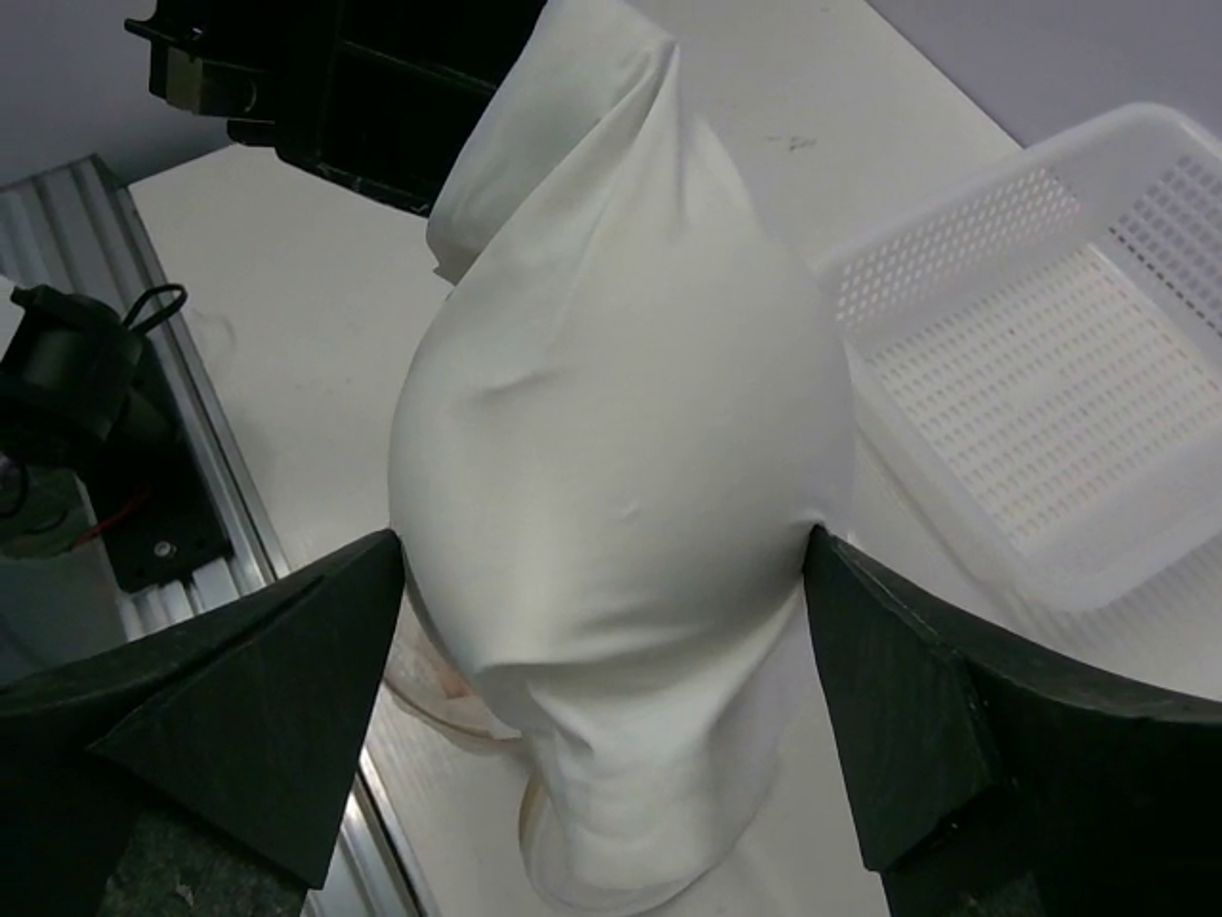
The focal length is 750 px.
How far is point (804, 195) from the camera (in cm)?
64.0
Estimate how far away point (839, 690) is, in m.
0.123
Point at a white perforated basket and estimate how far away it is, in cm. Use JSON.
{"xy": [1033, 319], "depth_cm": 58.5}
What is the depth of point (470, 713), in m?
0.358
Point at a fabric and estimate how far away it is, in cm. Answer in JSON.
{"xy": [621, 444], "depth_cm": 12.2}
